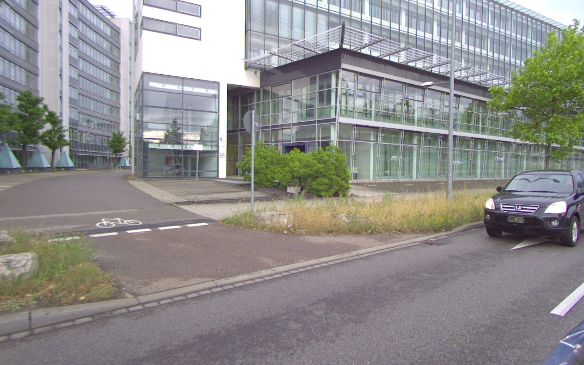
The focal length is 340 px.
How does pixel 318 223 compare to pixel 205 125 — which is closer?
pixel 318 223

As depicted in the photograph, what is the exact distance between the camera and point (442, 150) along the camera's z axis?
29891mm

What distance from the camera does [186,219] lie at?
918 centimetres

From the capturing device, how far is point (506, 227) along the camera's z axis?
778cm

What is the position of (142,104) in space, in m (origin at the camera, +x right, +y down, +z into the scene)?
(-10.93, -5.46, 25.01)

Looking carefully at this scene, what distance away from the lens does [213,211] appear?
35.6 ft

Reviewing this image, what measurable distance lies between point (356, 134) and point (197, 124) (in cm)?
1516

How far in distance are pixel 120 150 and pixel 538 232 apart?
254 feet

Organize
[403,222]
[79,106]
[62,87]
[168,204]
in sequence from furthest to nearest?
[79,106] → [62,87] → [168,204] → [403,222]

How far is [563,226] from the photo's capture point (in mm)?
7033

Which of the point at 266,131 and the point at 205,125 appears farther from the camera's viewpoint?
the point at 266,131

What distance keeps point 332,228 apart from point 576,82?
16263mm

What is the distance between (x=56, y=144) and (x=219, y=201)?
44206mm

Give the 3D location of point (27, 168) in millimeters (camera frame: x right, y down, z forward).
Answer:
(-32546, -1723, 42401)

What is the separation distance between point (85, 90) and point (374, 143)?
6488 cm

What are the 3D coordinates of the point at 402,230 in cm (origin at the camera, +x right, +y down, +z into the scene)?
(282, 118, 872)

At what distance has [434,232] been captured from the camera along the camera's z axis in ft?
28.8

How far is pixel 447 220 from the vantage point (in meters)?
9.62

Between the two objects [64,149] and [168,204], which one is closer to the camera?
[168,204]

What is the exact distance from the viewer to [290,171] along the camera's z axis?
1948 centimetres

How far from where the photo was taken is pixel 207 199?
13663 millimetres

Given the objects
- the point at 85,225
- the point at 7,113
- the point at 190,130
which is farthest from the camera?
the point at 7,113

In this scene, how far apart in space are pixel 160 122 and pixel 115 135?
158 feet
